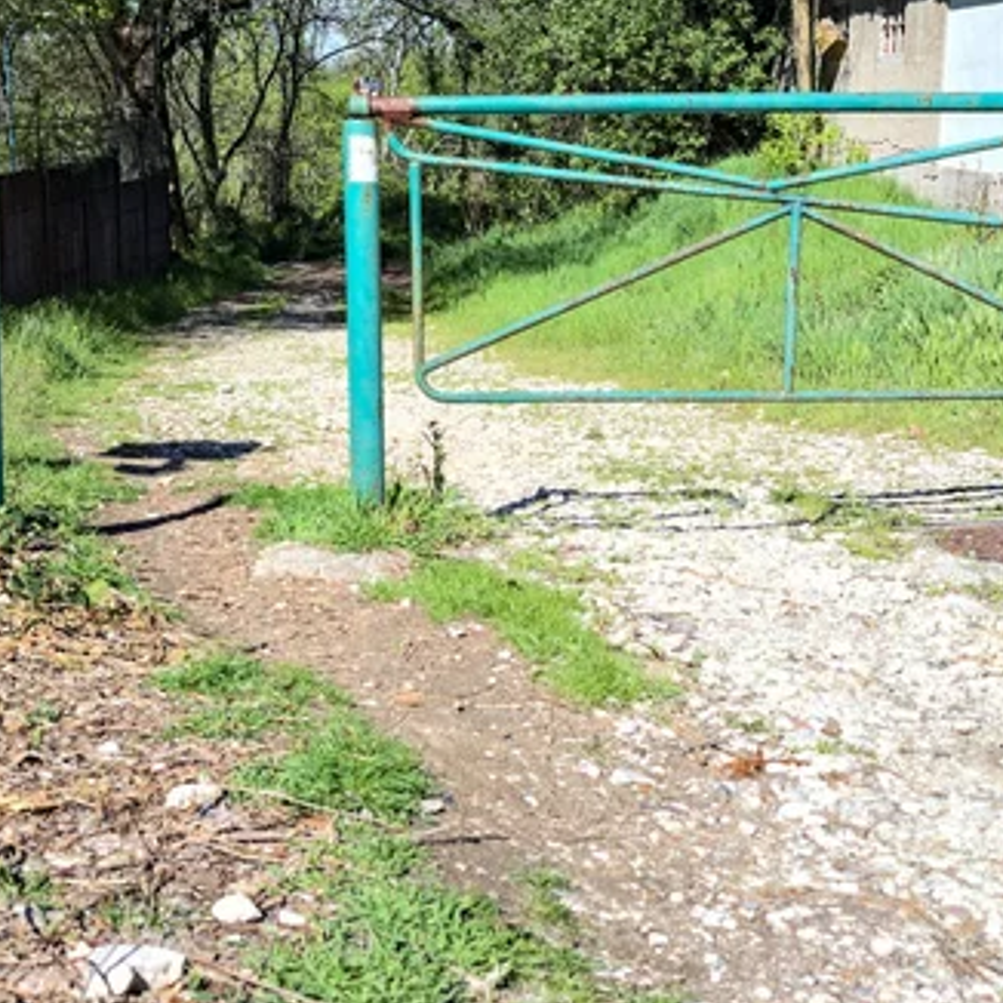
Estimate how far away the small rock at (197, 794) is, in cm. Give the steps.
Endpoints: (164, 797), (223, 794)
Real span ≈ 12.5 cm
Apparent span = √((223 − 164)² + (797 − 794)²) = 59 px
Focal length ≈ 1690 px
Depth = focal length × real span / apparent span = 1690 × 12.5 / 59 = 358.1 cm
